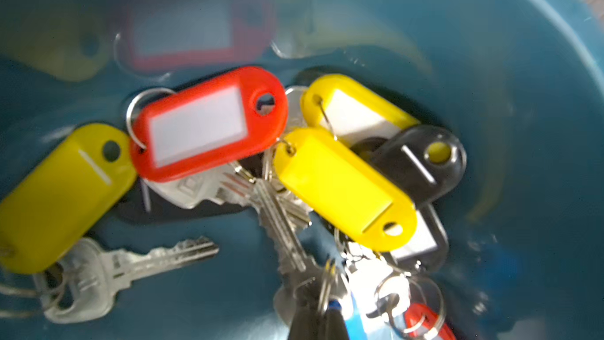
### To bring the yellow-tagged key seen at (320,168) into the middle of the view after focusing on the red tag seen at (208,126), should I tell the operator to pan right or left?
right

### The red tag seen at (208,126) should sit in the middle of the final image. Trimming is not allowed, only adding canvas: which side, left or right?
left

